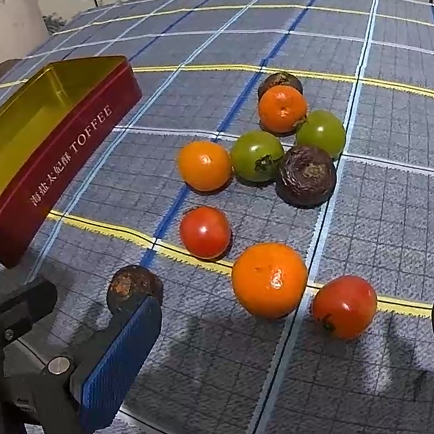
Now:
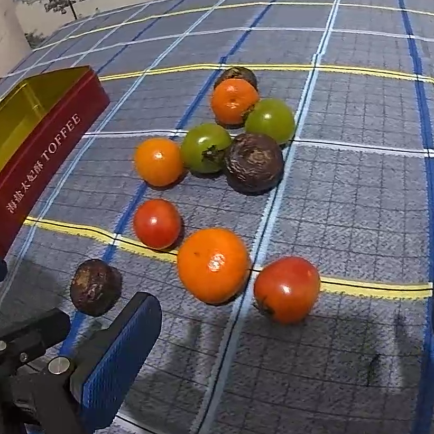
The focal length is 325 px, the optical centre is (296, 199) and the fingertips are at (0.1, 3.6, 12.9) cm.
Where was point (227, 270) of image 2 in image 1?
[288, 286]
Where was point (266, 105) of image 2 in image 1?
[319, 117]
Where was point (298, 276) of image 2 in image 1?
[359, 295]
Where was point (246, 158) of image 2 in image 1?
[301, 171]
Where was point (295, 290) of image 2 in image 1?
[356, 309]
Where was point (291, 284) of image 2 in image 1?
[352, 303]
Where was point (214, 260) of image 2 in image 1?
[276, 276]
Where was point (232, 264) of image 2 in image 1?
[292, 280]
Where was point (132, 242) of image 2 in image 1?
[175, 248]
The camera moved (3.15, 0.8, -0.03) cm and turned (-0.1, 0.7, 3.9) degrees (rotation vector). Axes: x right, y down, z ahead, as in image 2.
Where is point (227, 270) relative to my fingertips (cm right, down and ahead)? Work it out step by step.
In image 1: (288, 286)
Lens distortion: small
With the camera's turn undone = (288, 286) rotated by (0.1, -0.7, -3.9) degrees = (290, 286)
Disparity in x = 290 - 227 = 63 px
Pixels from centre = 290 - 296 = -6 px
Depth = (focal length * move right - pixels from centre * move ahead) / disparity = (325 * 3.15 - (-6) * (-0.03)) / 63 = (1023.75 - 0.18) / 63 = 1023.57 / 63 = 16.2 cm
Right of the camera ≈ -3.6 cm
Down from the camera ≈ 3.6 cm
From the fingertips = (right, down, depth) - fingertips = (-3.6, 3.6, 16.2) - (0.1, 3.6, 12.9) = (-3.7, 0.0, 3.3) cm
Between the fingers? no
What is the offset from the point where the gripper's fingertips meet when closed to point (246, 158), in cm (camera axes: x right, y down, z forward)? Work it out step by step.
In image 1: (301, 171)
Lens distortion: small
With the camera's turn undone = (301, 171) rotated by (0.1, -0.7, -3.9) degrees = (295, 170)
Disparity in x = 295 - 246 = 49 px
Pixels from centre = 295 - 296 = -1 px
Depth = (focal length * move right - pixels from centre * move ahead) / disparity = (325 * 3.15 - (-1) * (-0.03)) / 49 = (1023.75 - 0.03) / 49 = 1023.72 / 49 = 20.9 cm
Right of the camera = (x - centre x) * depth / focal length = (246 - 296) * 20.9 / 325 = -3.2 cm
Down from the camera = (y - centre y) * depth / focal length = (158 - 199) * 20.9 / 325 = -2.6 cm
From the fingertips = (right, down, depth) - fingertips = (-3.2, -2.6, 20.9) - (0.1, 3.6, 12.9) = (-3.3, -6.2, 8.0) cm
Between the fingers? no
